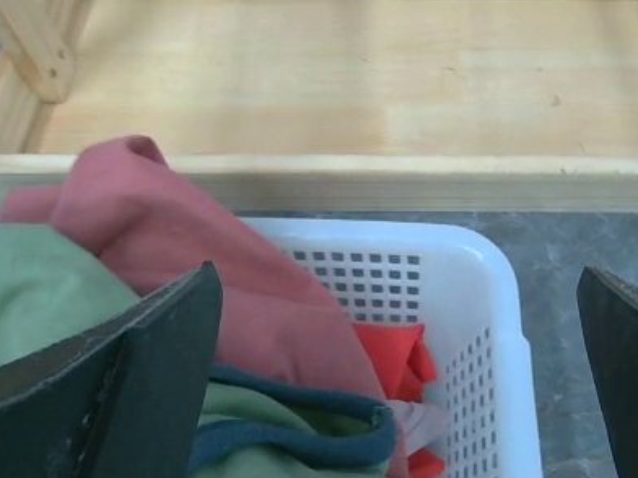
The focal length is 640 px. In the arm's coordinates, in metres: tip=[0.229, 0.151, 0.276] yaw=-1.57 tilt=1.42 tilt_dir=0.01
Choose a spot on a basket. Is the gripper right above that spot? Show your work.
Basket: pixel (436, 275)
Spot straight below the gripper: (406, 449)
Offset right in the picture ≈ 0.017 m
Offset up in the picture ≈ 0.089 m
Picture right, in the arm's axes = (cos(yaw), sin(yaw)) = (cos(-1.57), sin(-1.57)) = (0.001, -1.000)
Picture up, in the arm's axes = (-sin(yaw), cos(yaw)) = (1.000, 0.001)
Move = offset right × picture right + offset up × picture up = 0.017 × (0.001, -1.000) + 0.089 × (1.000, 0.001) = (0.089, -0.017) m
New position = tip + move = (0.229, 0.151) + (0.089, -0.017) = (0.318, 0.134) m
Length of the move = √(0.089² + (-0.017)²) = 0.091 m
Lined up (within 0.02 m)? 0.091 ≥ 0.02, so no
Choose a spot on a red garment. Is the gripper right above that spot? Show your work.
Red garment: pixel (122, 204)
Spot straight below the gripper: (406, 449)
Offset right in the picture ≈ -0.132 m
Offset up in the picture ≈ 0.093 m
Picture right, in the arm's axes = (cos(yaw), sin(yaw)) = (cos(-1.57), sin(-1.57)) = (0.001, -1.000)
Picture up, in the arm's axes = (-sin(yaw), cos(yaw)) = (1.000, 0.001)
Move = offset right × picture right + offset up × picture up = -0.132 × (0.001, -1.000) + 0.093 × (1.000, 0.001) = (0.093, 0.132) m
New position = tip + move = (0.229, 0.151) + (0.093, 0.132) = (0.322, 0.283) m
Length of the move = √(0.093² + 0.132²) = 0.161 m
Lined up (within 0.02 m)? 0.161 ≥ 0.02, so no
